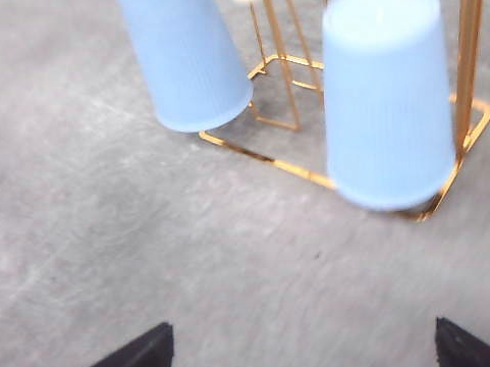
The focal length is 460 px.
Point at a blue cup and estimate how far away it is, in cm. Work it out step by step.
Location: (198, 82)
Edge pixels: (140, 63), (228, 33)
Size in pixels = √((228 − 140)² + (63 − 33)²) = 93 px
True size ≈ 6.8 cm
Depth = focal length × true size ÷ size in pixels = 460 × 6.8 ÷ 93 = 33.6 cm
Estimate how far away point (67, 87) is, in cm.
52.0
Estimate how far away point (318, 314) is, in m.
0.295
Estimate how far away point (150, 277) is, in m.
0.339
